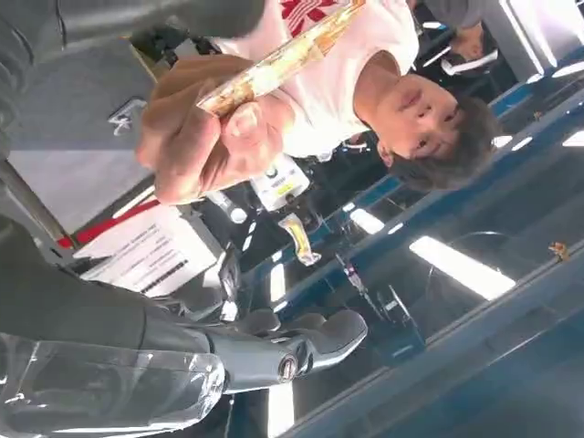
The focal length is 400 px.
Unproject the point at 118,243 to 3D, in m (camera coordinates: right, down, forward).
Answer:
(-2.529, 0.352, 5.592)

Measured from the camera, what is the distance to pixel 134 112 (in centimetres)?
348.7

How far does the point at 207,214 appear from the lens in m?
6.222

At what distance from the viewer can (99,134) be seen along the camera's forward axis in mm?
3380

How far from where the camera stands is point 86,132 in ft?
10.400

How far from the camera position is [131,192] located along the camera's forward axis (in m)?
5.601

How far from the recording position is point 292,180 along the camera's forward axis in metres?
2.099

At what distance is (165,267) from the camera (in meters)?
5.903

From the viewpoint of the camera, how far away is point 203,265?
20.350ft

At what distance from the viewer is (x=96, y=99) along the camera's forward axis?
2843 millimetres

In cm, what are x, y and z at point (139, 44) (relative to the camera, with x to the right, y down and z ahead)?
(-98.0, -112.1, 247.2)

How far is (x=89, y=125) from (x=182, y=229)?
3.046m

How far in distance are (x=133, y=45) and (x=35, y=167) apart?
4.510 ft

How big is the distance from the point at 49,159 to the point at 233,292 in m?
2.660

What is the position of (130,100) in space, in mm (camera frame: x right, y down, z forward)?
(-1373, -1002, 3268)
